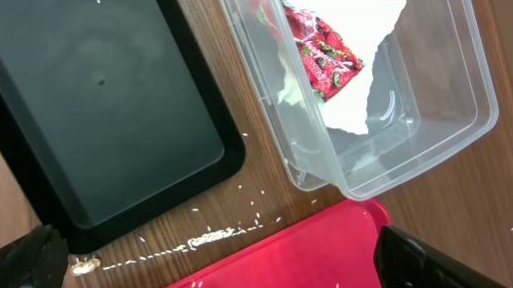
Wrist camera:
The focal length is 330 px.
the napkin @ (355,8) gripper-relative location: right: 14 cm, up: 4 cm, forward: 29 cm
the black tray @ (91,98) lateral offset from jaws: left: 12 cm
